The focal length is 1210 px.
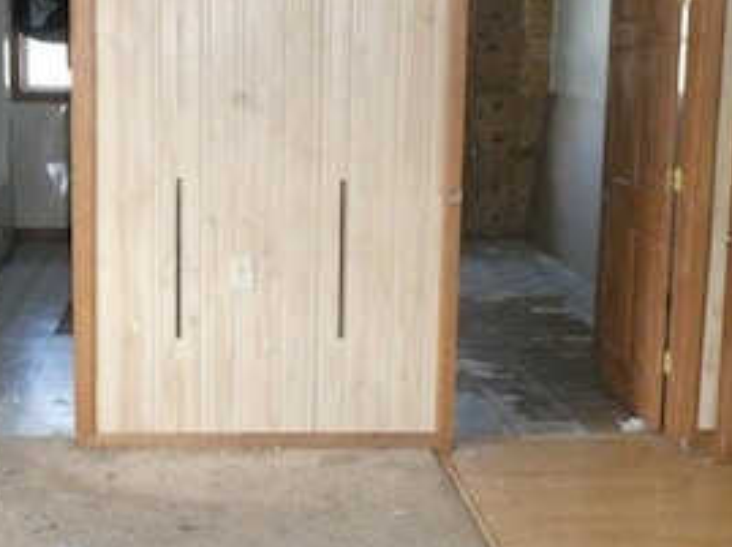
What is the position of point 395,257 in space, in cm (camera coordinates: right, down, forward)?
(11, -6, 464)

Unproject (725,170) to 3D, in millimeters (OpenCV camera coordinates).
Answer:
(1345, -393, 4727)

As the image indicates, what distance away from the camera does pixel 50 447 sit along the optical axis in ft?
14.9

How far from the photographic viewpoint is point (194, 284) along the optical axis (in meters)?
4.55

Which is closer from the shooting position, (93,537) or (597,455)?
(93,537)

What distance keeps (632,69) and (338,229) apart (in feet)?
5.13

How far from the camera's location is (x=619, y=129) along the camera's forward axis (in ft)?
17.9

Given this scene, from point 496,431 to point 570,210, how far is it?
4211mm

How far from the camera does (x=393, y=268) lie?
4.64 metres

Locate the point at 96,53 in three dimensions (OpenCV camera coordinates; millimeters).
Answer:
(-991, -811, 4359)

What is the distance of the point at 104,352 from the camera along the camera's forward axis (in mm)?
4545

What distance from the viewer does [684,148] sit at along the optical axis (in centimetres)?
476

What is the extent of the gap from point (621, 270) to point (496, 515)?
5.47ft

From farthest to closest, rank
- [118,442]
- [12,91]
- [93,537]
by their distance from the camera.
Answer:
[12,91] > [118,442] > [93,537]

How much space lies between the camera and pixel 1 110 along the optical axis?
27.2 feet

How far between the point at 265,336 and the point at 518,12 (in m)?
5.96

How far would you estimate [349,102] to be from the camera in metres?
4.52

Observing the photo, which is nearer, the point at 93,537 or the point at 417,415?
the point at 93,537

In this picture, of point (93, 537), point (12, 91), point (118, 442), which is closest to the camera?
point (93, 537)

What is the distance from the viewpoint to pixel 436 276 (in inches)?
184

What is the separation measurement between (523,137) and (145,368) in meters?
6.06

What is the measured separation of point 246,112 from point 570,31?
546 centimetres

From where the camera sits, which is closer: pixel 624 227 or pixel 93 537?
pixel 93 537
